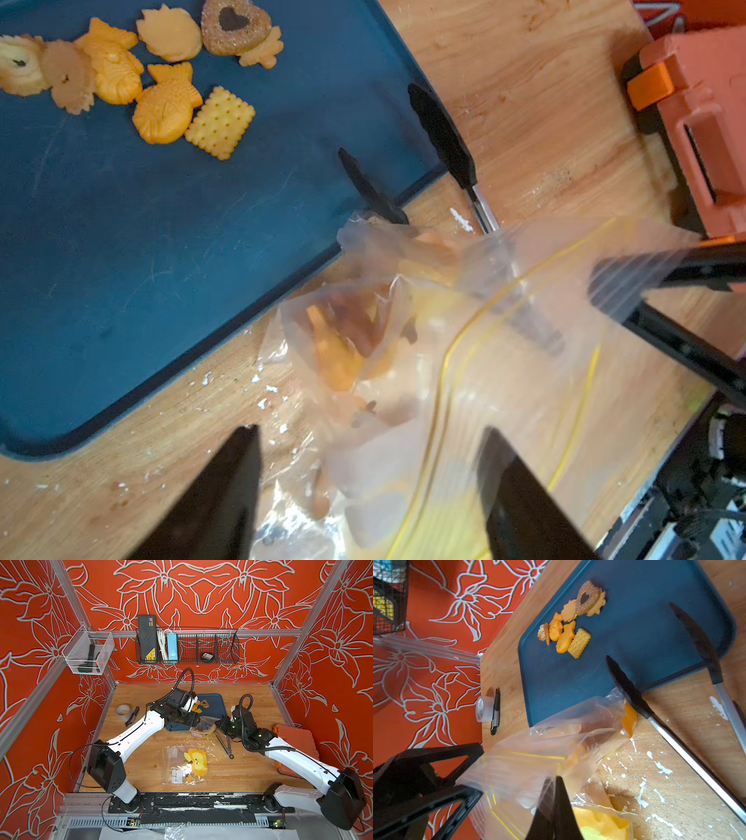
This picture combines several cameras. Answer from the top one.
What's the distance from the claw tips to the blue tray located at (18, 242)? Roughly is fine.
26 centimeters
